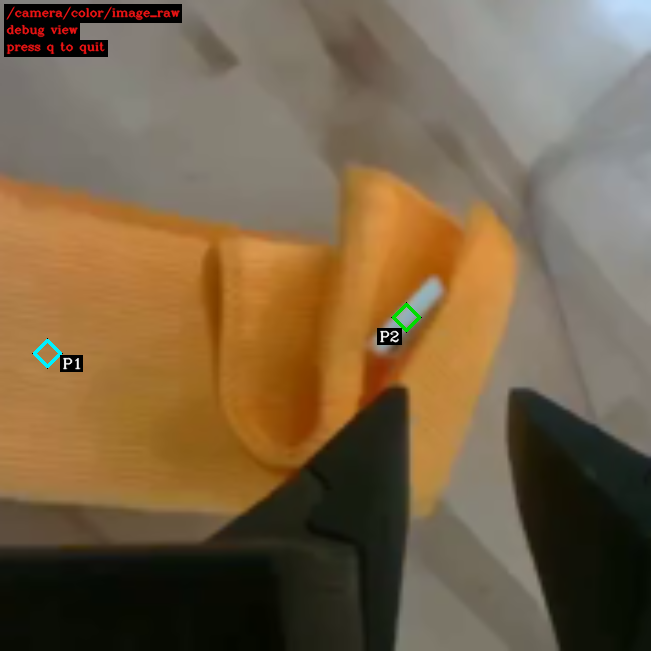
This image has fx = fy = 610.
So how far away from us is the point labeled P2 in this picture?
5 inches
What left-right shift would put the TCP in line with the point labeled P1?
Left by 4 inches
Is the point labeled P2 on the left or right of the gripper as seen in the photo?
Left
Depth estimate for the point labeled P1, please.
5 inches
